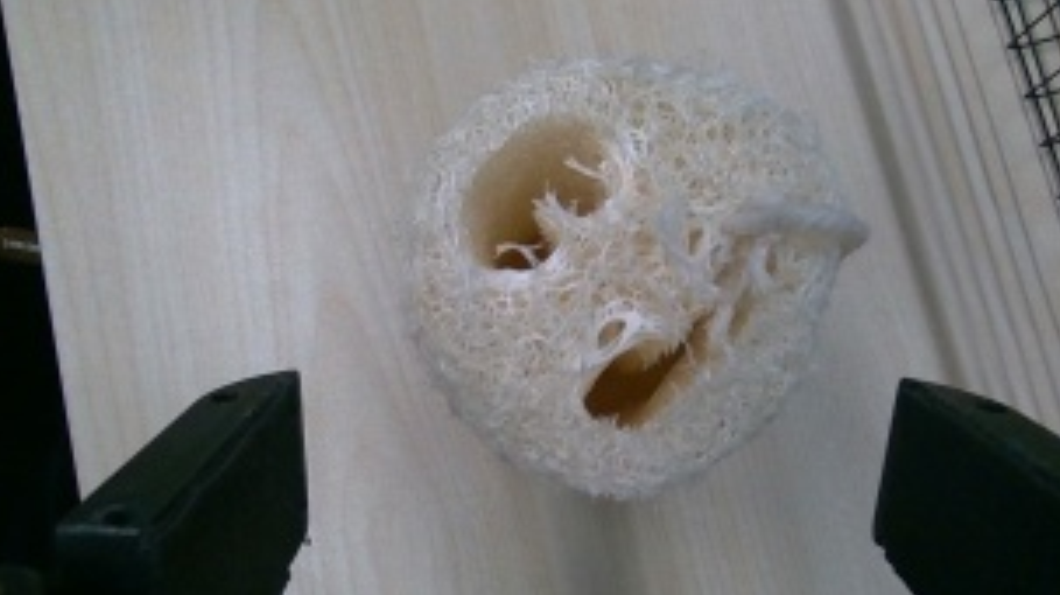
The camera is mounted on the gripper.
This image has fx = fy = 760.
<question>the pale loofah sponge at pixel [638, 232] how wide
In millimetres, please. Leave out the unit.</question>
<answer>56</answer>
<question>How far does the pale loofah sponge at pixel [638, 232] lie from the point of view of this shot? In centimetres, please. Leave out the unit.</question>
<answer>10.2</answer>
